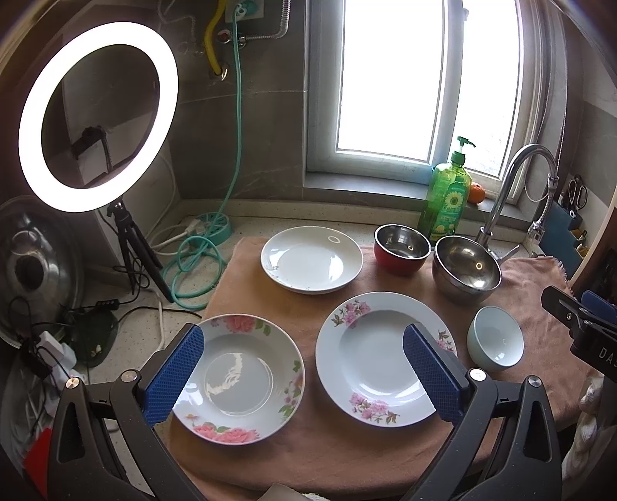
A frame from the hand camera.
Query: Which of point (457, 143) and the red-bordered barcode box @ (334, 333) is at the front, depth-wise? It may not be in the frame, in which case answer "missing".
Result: missing
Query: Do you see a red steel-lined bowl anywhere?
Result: yes
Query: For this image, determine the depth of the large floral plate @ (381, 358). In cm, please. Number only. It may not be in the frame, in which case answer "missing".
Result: 29.5
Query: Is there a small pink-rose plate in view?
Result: yes
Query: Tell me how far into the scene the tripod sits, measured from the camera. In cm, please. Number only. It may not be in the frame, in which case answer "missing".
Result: 33.2
